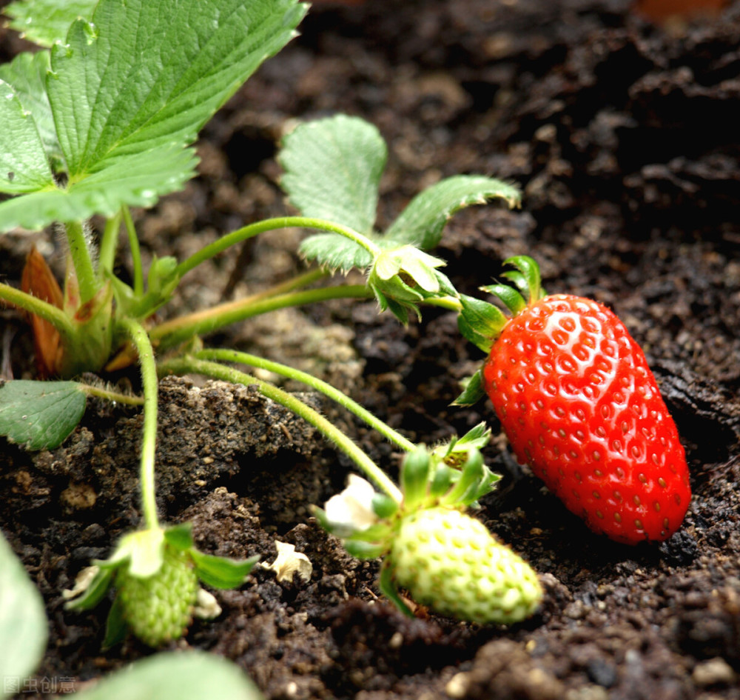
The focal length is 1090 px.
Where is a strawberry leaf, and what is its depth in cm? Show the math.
Pixel: (351, 192)
Edges: (280, 164), (516, 204)
Size in pixels = sqrt((516 - 280)^2 + (204 - 164)^2) = 239 px
True size ≈ 4.4 cm
Distance from the camera = focal length * true size / size in pixels = 1090 * 4.4 / 239 = 20.1 cm
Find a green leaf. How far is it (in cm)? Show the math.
Pixel: (445, 206)
Edges: (385, 235), (505, 182)
Size in pixels = sqrt((505 - 385)^2 + (235 - 182)^2) = 131 px
True size ≈ 2.3 cm
Distance from the camera = focal length * true size / size in pixels = 1090 * 2.3 / 131 = 19.1 cm
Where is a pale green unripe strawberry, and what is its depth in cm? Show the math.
Pixel: (462, 568)
Edges: (398, 534), (536, 607)
Size in pixels = sqrt((536 - 398)^2 + (607 - 534)^2) = 156 px
True size ≈ 2.1 cm
Distance from the camera = focal length * true size / size in pixels = 1090 * 2.1 / 156 = 14.7 cm
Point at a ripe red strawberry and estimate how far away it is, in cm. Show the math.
Pixel: (587, 415)
Edges: (508, 275), (663, 538)
Size in pixels = sqrt((663 - 508)^2 + (538 - 275)^2) = 305 px
True size ≈ 4.6 cm
Distance from the camera = focal length * true size / size in pixels = 1090 * 4.6 / 305 = 16.4 cm
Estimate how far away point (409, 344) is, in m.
0.212
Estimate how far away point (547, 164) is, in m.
0.232
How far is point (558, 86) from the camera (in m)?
0.241
